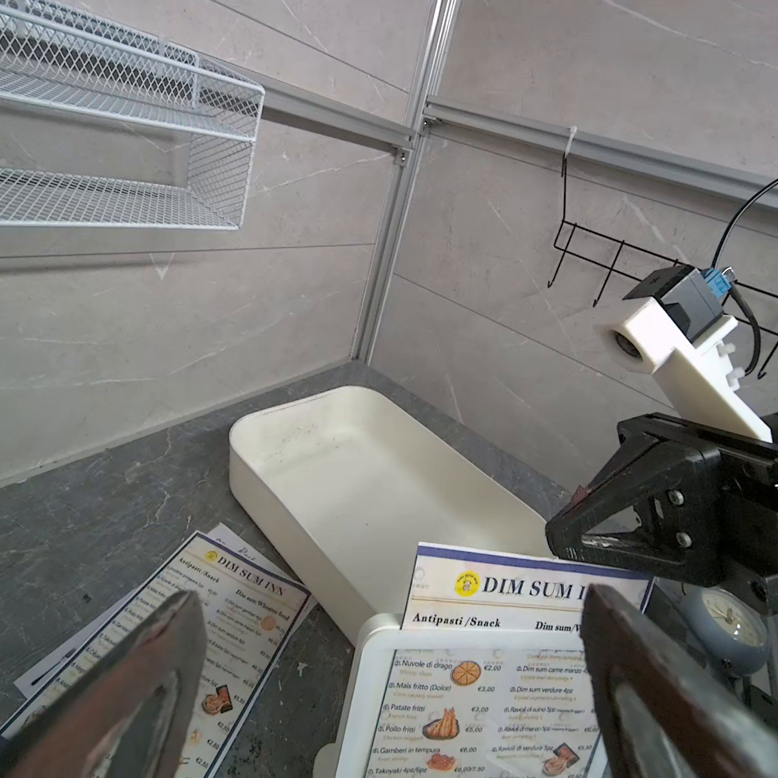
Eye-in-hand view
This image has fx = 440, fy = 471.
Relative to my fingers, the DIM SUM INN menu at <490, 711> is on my right.
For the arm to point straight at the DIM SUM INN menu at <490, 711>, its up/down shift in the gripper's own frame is 6.7 inches down.
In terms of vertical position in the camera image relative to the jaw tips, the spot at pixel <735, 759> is further down.
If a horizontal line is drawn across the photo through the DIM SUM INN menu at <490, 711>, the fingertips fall above it.
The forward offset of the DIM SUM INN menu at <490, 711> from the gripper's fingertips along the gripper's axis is 2.7 inches.
